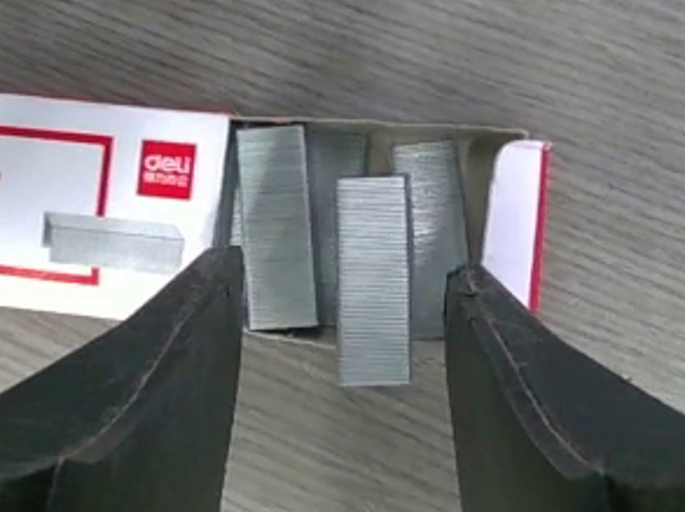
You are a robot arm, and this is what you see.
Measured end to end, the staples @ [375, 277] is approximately four centimetres.
